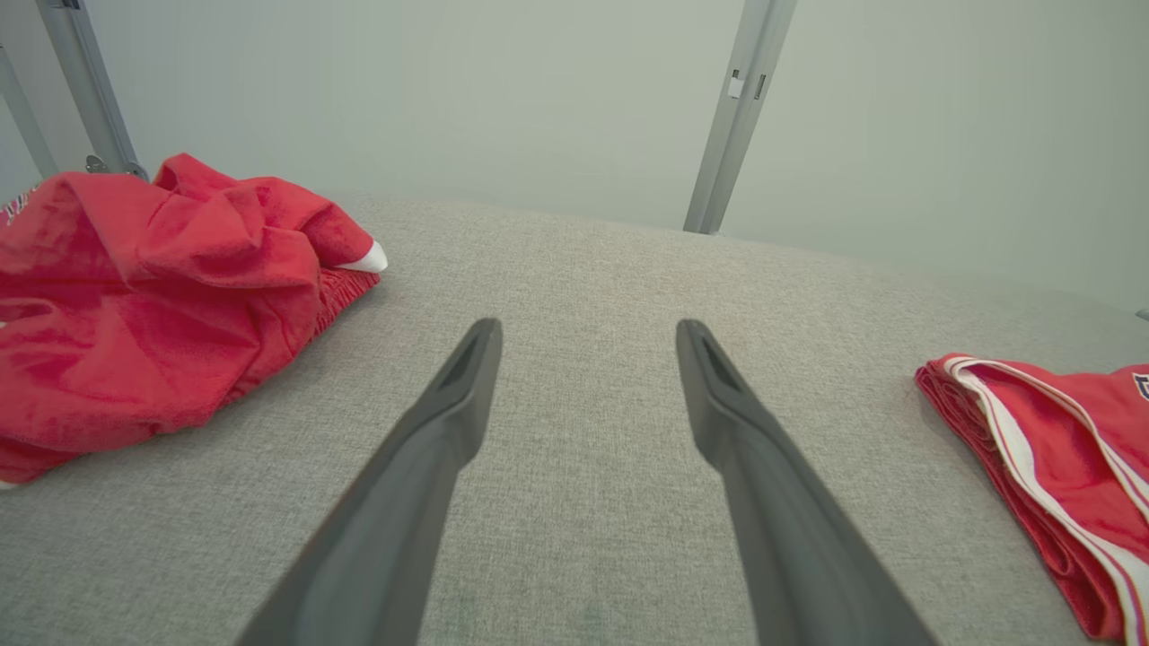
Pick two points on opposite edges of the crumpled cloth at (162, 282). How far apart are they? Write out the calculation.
Physical size ~ 11.0 cm
Endpoints: (127, 174), (208, 419)
Size in the image = sqrt((208 - 127)**2 + (419 - 174)**2) = 258 px
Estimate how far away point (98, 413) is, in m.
0.160
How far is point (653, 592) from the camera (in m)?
0.169
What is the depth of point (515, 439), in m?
0.213
